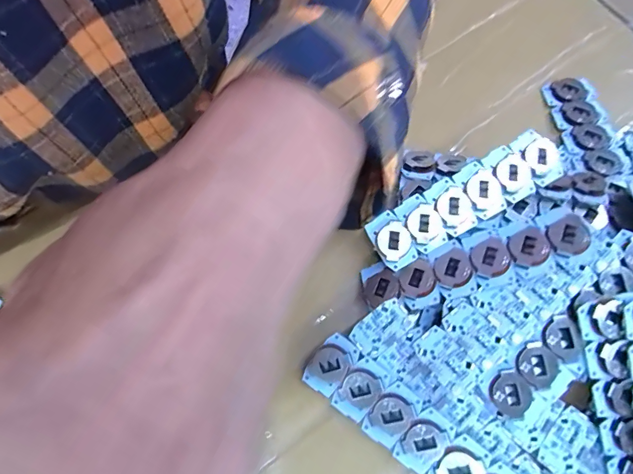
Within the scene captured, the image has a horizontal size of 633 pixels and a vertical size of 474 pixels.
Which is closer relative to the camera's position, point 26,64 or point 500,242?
point 26,64

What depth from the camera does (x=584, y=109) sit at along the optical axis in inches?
9.29

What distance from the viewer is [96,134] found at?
0.178 m

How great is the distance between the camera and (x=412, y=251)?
20.0cm

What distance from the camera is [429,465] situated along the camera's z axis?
176 millimetres

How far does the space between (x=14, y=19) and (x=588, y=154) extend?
0.279 m

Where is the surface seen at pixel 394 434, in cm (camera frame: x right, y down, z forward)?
(3.7, 9.3, 18.1)

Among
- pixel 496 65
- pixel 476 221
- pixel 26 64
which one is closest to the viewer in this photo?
pixel 26 64

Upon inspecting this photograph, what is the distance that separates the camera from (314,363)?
0.188 meters

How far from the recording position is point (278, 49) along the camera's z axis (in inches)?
5.13

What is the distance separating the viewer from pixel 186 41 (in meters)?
0.164

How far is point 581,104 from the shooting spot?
0.238 metres

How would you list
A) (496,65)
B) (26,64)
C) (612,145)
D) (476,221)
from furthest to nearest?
(496,65) > (612,145) > (476,221) > (26,64)

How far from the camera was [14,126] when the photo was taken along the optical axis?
15.2 cm

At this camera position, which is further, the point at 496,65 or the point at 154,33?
the point at 496,65

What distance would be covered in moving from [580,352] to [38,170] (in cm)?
25.8

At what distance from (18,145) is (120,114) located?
1.71 inches

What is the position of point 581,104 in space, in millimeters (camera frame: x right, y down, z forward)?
(164, -82, 238)

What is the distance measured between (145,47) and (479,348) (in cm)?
19.7

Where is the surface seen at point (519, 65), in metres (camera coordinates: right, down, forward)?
(0.143, -0.122, 0.272)

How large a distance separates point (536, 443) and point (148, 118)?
0.788 ft

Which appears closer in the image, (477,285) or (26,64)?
(26,64)

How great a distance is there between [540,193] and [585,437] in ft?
0.395
